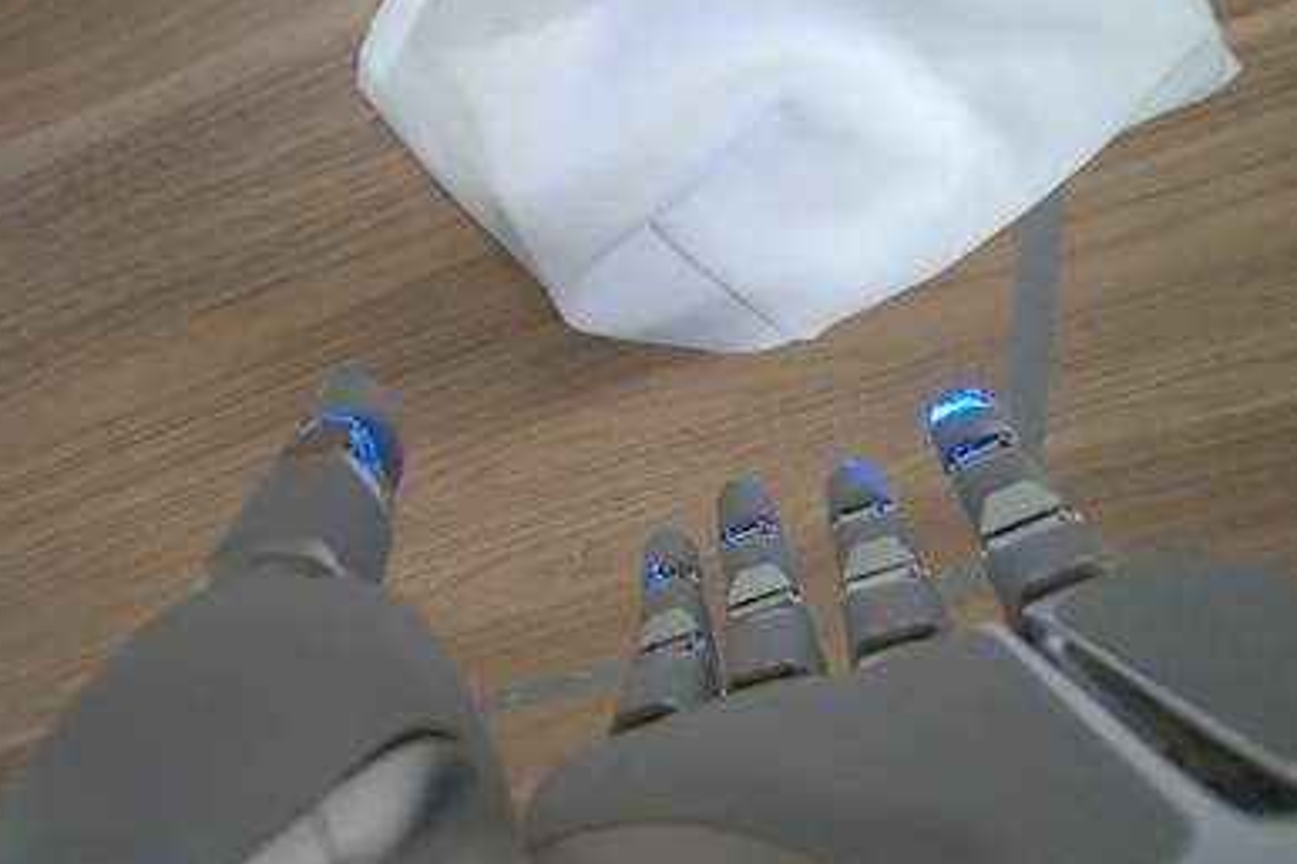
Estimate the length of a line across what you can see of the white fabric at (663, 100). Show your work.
Physical span ≈ 28.6 cm
Endpoints: (374, 100), (1187, 100)
Apparent span = 1187 - 374 = 813 px
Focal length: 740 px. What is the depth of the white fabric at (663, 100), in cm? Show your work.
Distance from the camera = focal length * physical span / apparent span = 740 * 28.6 / 813 = 26.0 cm
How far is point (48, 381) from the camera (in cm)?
34.9
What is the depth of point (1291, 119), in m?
0.296
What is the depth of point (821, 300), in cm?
30.4
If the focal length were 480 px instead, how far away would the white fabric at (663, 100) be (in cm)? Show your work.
Distance from the camera = focal length * physical span / apparent span = 480 * 28.6 / 813 = 16.9 cm
